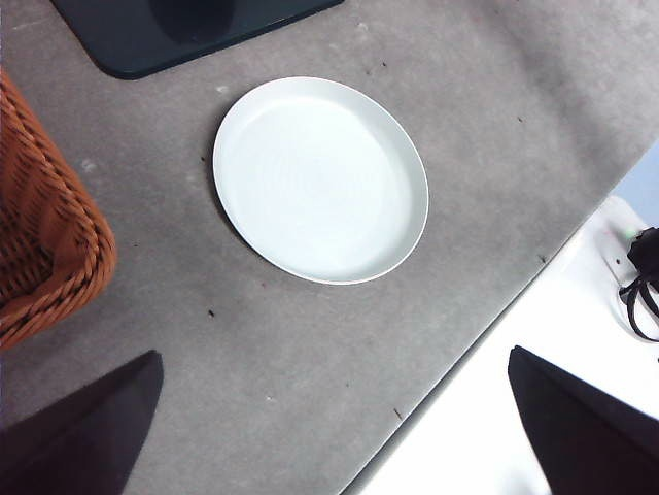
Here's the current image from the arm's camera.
the basket at (58, 252) fingertip range ... 23.9 centimeters
sideways alignment to the white plate at (321, 183) ... Left by 1.4 centimeters
depth of the white plate at (321, 183) ... 39.9 centimeters
